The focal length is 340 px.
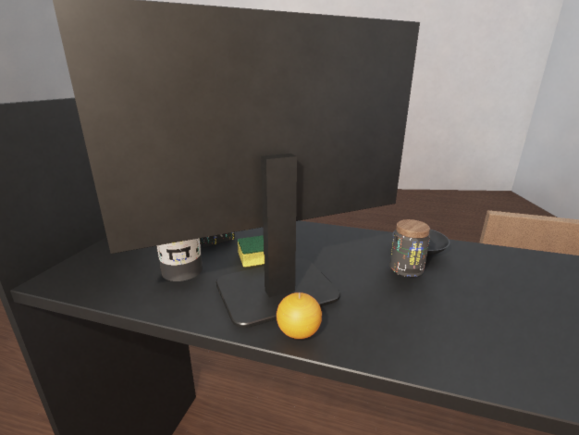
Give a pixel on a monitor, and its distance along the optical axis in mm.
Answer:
(237, 127), 542 mm

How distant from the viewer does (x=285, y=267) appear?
64.8 cm

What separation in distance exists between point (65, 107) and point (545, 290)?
1.101 metres

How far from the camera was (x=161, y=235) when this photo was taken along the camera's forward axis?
0.555 m

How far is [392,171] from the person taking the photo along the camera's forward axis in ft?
2.316

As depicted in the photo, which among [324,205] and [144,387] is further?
[144,387]

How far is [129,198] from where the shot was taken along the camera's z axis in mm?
515

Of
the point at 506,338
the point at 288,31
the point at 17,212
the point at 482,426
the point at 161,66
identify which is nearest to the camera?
the point at 161,66

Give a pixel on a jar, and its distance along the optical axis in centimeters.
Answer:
(410, 248), 71.2 centimeters

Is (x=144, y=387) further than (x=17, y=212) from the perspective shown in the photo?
Yes

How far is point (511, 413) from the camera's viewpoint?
45.6 centimetres

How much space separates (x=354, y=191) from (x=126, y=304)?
0.495 meters

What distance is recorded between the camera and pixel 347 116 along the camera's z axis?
61.6 centimetres

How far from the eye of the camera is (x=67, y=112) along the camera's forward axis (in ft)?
2.528

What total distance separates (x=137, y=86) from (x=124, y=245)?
0.784ft

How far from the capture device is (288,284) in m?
0.666

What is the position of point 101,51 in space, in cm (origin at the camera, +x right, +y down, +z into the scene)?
(-23.9, -21.1, 43.7)

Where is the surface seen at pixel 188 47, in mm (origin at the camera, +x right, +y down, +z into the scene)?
(-140, -235, 475)

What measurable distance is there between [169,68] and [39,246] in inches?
21.04
